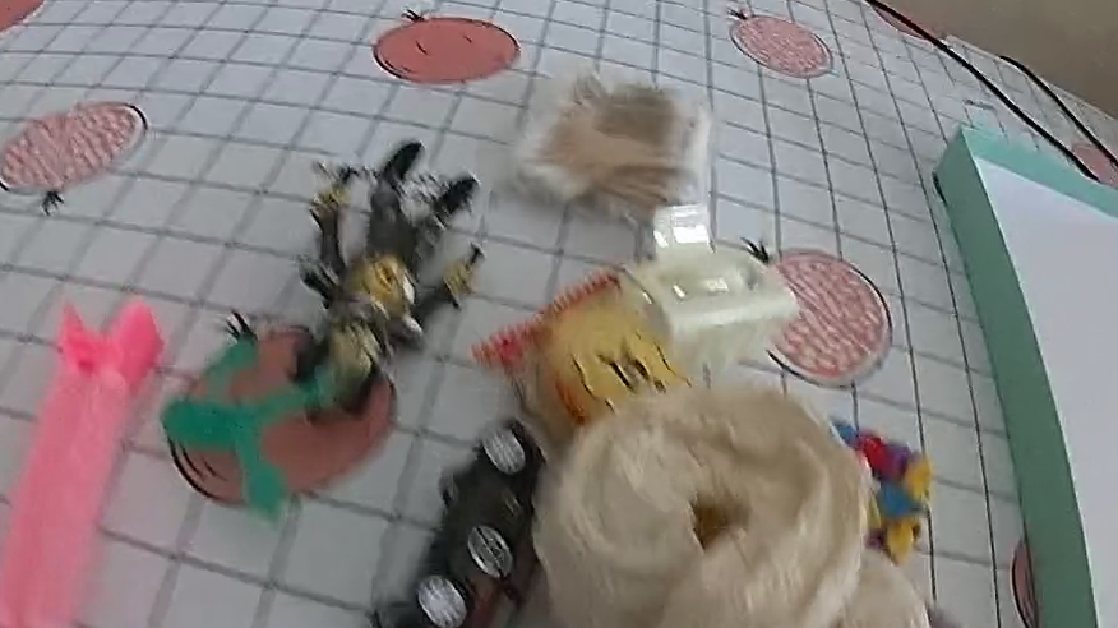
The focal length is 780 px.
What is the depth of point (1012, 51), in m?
0.439
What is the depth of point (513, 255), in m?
0.276
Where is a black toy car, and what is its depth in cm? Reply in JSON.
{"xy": [475, 558], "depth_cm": 19.0}
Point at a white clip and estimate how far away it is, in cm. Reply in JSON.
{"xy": [717, 303], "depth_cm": 24.6}
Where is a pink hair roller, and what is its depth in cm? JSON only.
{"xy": [69, 481], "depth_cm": 19.4}
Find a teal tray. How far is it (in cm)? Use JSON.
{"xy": [1036, 469], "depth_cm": 24.2}
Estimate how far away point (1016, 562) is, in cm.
23.6
